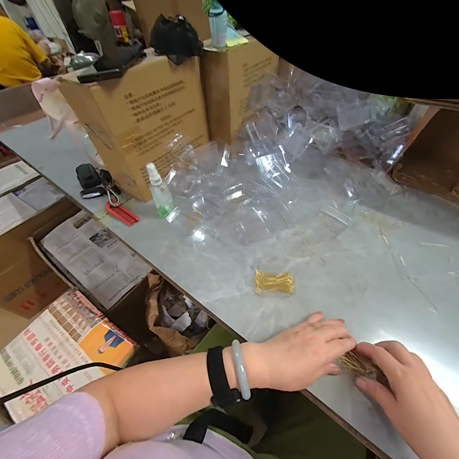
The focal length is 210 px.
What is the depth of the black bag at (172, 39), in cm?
44.1
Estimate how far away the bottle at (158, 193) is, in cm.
47.4
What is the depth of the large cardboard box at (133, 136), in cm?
54.0
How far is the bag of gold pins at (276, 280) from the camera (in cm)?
39.0
